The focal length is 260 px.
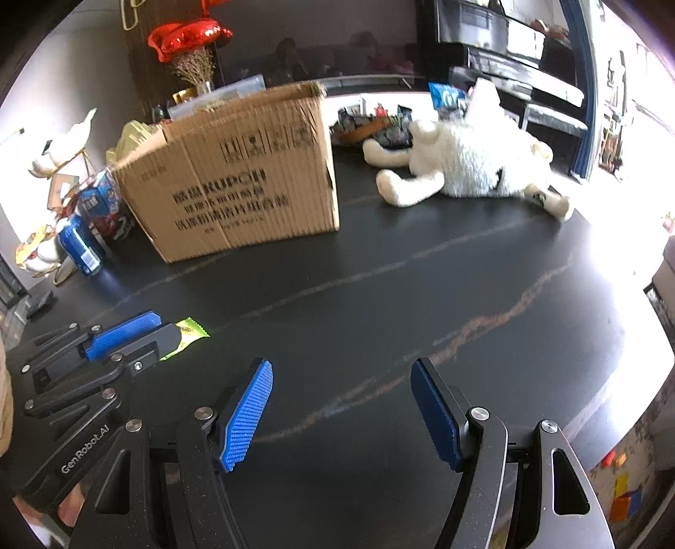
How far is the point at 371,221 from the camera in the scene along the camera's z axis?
29.5 cm

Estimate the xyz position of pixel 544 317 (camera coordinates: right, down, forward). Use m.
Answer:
(0.196, 0.026, 0.193)

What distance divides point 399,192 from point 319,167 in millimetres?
110

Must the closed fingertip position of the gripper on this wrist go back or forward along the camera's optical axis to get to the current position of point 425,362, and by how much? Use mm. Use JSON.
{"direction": "back", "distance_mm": 22}

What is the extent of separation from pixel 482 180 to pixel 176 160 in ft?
1.172

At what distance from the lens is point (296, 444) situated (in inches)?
6.11

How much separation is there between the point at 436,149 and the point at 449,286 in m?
0.190

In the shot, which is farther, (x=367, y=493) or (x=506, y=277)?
(x=506, y=277)

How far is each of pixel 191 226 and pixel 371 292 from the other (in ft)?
0.681

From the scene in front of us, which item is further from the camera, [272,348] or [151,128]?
[151,128]

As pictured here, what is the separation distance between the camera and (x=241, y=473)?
0.141 meters

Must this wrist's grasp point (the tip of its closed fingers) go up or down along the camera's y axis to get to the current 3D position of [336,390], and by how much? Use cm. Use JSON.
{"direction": "down", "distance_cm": 3.6}

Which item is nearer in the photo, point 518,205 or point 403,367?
point 403,367

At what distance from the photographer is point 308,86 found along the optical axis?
25.8cm

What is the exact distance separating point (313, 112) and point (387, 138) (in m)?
0.282

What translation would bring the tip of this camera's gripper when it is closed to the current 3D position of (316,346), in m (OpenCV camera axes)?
(-0.021, 0.008, 0.073)

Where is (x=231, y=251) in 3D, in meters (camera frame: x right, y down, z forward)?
(-0.130, -0.047, 0.287)

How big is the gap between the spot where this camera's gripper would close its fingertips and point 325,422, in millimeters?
66

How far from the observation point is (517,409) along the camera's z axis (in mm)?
149

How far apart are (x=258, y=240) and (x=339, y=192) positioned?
0.434ft

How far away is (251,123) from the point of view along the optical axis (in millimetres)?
174

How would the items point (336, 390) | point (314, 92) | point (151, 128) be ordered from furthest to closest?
point (151, 128), point (314, 92), point (336, 390)

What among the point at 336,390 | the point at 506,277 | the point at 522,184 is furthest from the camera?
the point at 522,184

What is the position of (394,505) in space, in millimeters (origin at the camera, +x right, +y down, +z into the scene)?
(34, 138, 123)

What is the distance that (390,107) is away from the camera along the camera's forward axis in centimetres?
39.2

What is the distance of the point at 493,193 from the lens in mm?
307

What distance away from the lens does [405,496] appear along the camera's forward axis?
0.412 feet
